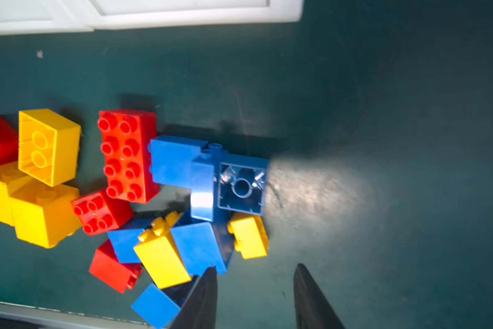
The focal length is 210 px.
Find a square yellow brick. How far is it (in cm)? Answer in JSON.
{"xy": [49, 133], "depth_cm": 15.8}
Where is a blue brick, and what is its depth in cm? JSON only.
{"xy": [203, 239], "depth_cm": 14.6}
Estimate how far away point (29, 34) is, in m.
0.159
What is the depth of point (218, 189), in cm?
14.2
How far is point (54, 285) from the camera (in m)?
0.237
